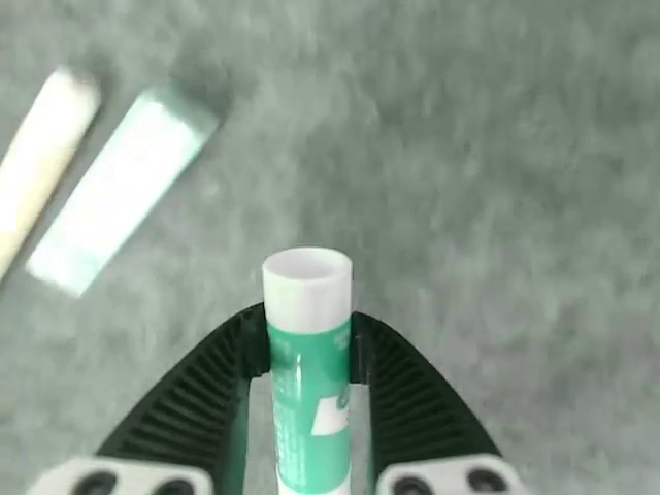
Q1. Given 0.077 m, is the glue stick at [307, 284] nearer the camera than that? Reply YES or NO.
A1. NO.

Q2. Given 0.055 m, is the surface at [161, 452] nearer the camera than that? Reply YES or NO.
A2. NO.

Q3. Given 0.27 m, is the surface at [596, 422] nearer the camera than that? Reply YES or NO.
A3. YES.

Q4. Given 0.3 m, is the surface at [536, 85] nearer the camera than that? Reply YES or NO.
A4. YES.

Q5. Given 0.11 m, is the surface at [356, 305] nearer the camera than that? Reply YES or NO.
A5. NO.

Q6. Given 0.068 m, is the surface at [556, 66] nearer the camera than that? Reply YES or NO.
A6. NO.

